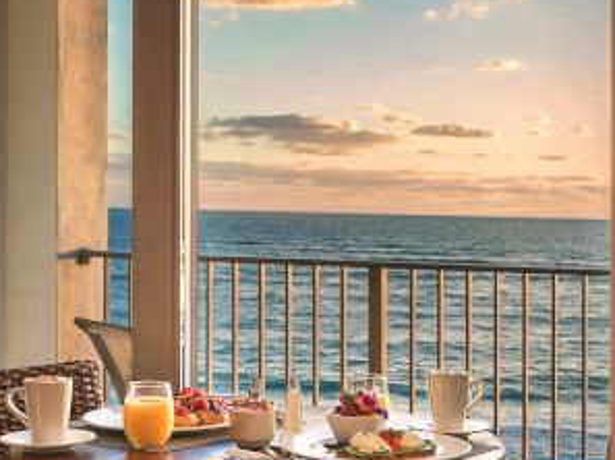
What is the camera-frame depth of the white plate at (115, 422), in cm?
245.7
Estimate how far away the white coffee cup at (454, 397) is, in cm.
242.2
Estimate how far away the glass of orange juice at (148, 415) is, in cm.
227.5
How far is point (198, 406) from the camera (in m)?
2.480
